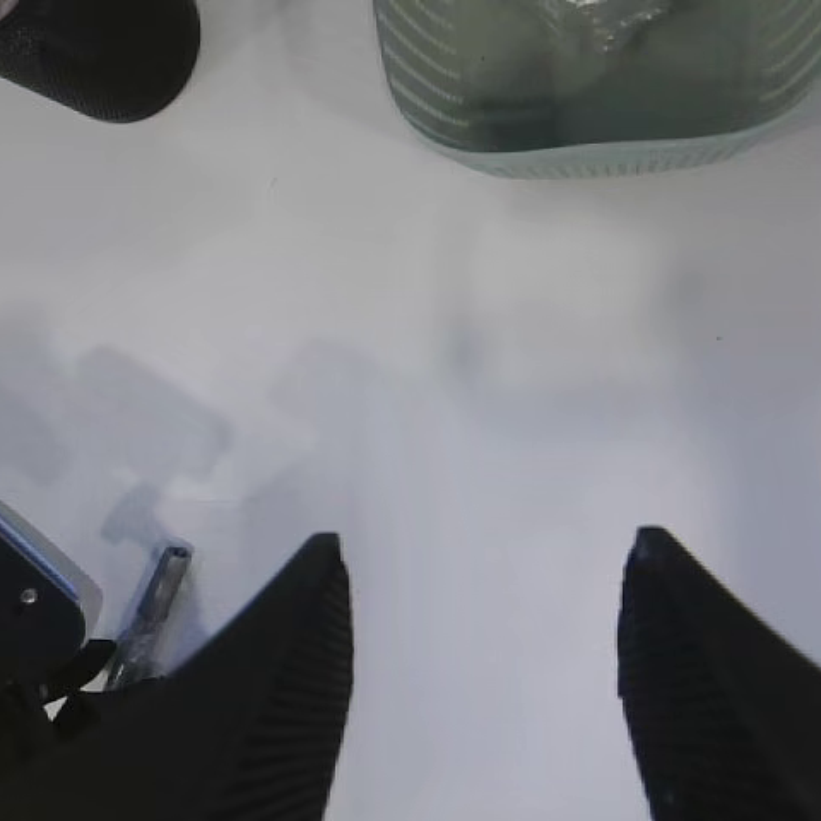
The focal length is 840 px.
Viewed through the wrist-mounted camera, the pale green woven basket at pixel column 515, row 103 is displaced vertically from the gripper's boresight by 30 millimeters up.
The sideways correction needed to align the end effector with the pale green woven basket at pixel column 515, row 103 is 21 millimeters right.
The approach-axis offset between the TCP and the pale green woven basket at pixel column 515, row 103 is 282 millimeters.
